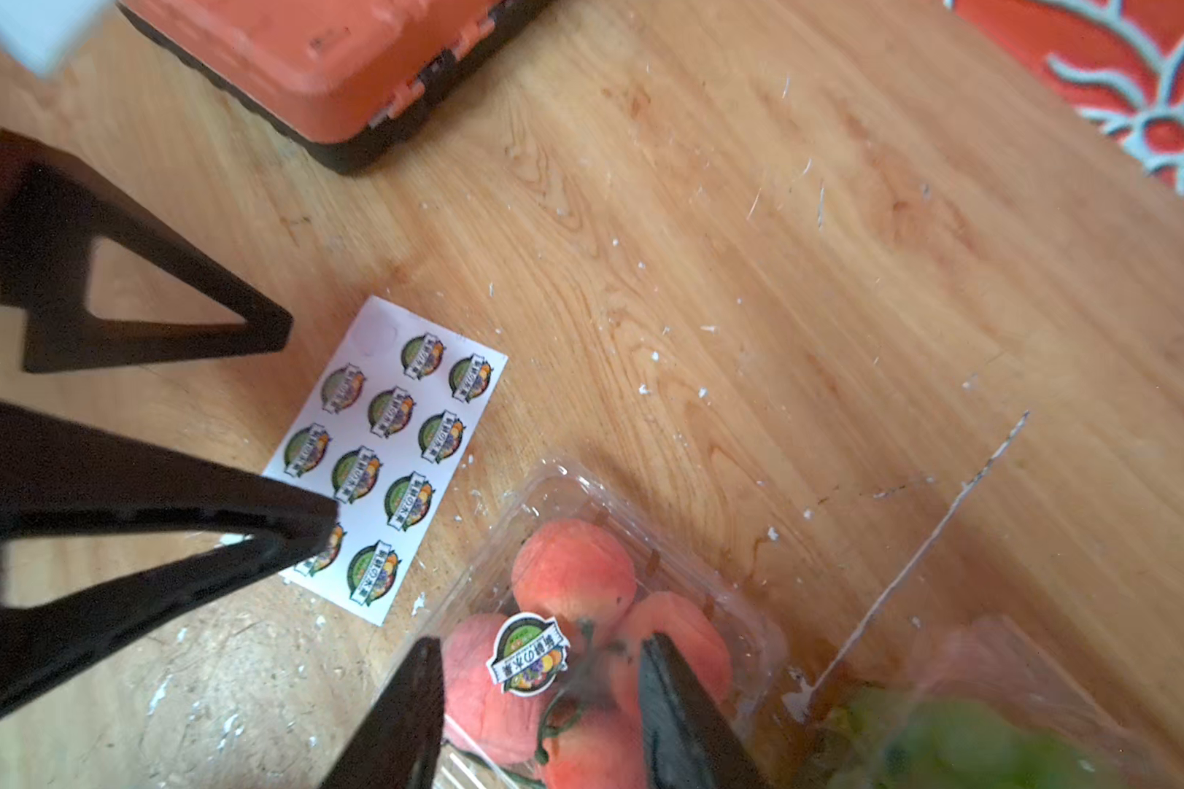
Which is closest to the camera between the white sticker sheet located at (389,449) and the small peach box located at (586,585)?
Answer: the small peach box
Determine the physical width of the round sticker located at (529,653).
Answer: about 0.024 m
